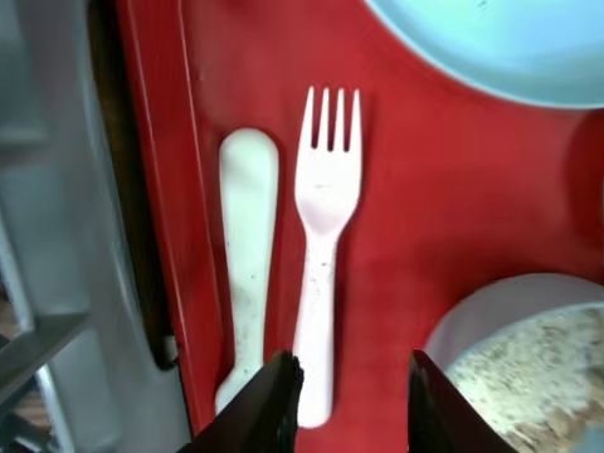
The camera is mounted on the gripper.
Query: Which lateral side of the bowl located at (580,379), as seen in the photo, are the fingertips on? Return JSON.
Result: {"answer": "left"}
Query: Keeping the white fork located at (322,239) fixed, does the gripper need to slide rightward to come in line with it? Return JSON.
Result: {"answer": false}
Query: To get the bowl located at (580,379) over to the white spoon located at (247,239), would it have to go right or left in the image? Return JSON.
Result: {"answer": "left"}
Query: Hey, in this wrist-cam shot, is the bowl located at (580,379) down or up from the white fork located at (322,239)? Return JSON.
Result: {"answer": "down"}
